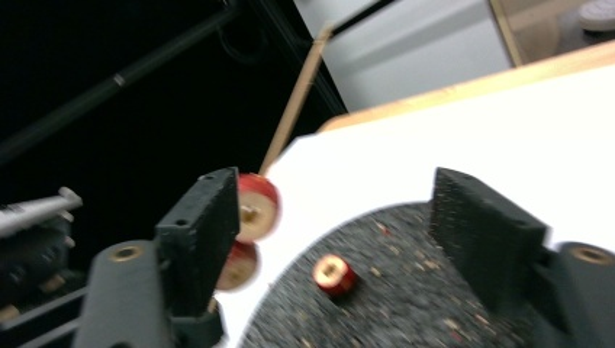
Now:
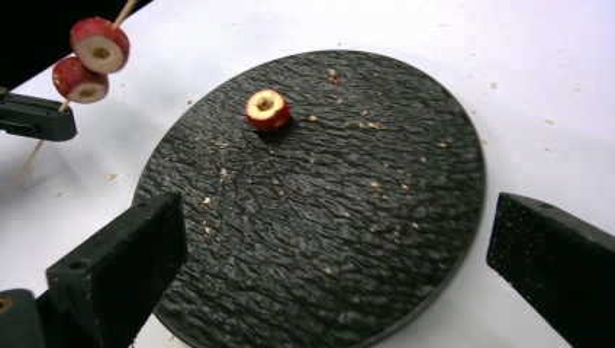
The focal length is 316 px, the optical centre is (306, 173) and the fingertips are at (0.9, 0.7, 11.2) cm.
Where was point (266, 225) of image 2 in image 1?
out of view
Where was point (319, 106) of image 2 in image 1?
[379, 260]
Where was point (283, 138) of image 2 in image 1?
[354, 297]
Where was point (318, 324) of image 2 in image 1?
out of view
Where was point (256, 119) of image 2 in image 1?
[325, 286]
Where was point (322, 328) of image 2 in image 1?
out of view
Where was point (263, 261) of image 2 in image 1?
out of view
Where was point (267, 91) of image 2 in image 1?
[330, 258]
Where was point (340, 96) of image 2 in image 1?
[394, 246]
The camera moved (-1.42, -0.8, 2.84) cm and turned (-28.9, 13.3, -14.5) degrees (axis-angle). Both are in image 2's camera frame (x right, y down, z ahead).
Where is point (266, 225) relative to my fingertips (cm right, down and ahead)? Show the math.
In image 1: out of view, so can't triangulate
Depth by eye ≈ 18.3 cm
Right of the camera = (x - centre x) * depth / focal length = (266 - 306) * 18.3 / 316 = -2.3 cm
Down from the camera = (y - centre y) * depth / focal length = (225 - 173) * 18.3 / 316 = 3.0 cm
Offset = (right, down, depth) - fingertips = (-2.3, 3.0, 18.3) - (0.9, 0.7, 11.2) = (-3.2, 2.3, 7.1) cm
Between the fingers? no
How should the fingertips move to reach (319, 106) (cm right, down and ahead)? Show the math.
In image 1: (379, 260)
Lens distortion: small
With the camera's turn undone = (379, 260) rotated by (28.9, -13.3, 14.5) degrees = (300, 104)
Disparity in x = 300 - 319 = -19 px
Pixels from centre = 300 - 306 = -6 px
Depth = (focal length * move right - pixels from centre * move ahead) / disparity = (316 * (-1.42) - (-6) * 2.84) / (-19) = (-448.72 - (-17.04)) / (-19) = -431.68 / (-19) = 22.7 cm
Right of the camera = (x - centre x) * depth / focal length = (319 - 306) * 22.7 / 316 = 0.9 cm
Down from the camera = (y - centre y) * depth / focal length = (106 - 173) * 22.7 / 316 = -4.8 cm
Offset = (right, down, depth) - fingertips = (0.9, -4.8, 22.7) - (0.9, 0.7, 11.2) = (0.0, -5.5, 11.5) cm
Between the fingers? no
